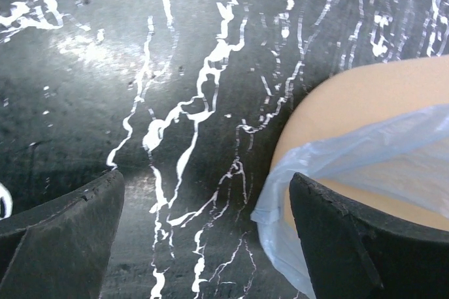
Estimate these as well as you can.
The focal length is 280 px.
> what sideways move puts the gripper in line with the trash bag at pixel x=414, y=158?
right by 9.5 cm
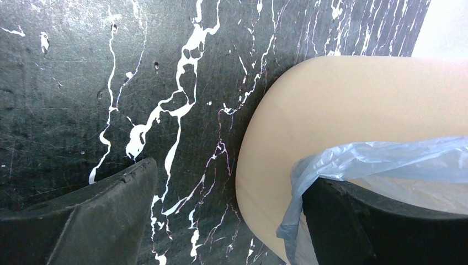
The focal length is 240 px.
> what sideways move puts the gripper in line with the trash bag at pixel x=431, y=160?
right by 8.8 cm
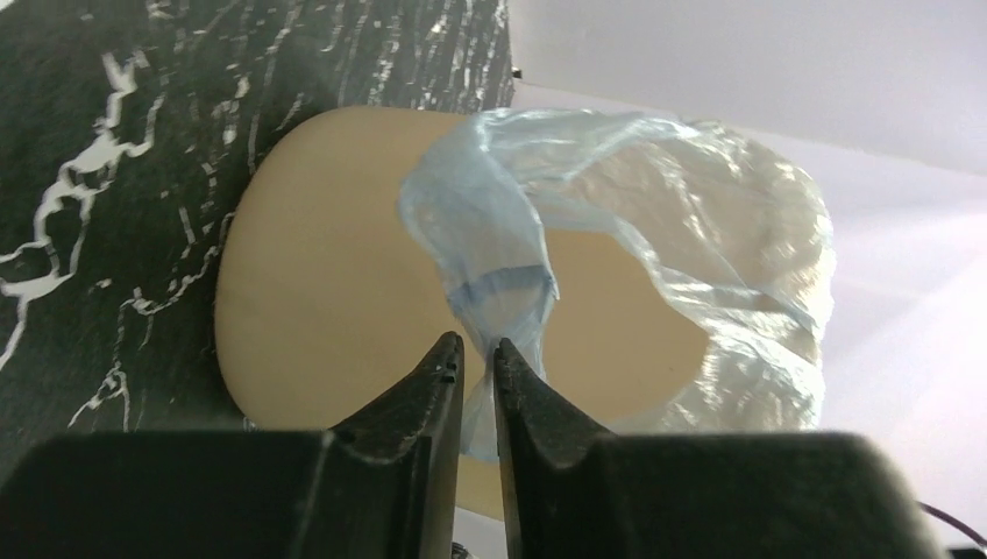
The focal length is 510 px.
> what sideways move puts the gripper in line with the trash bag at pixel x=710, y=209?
right by 9.5 cm
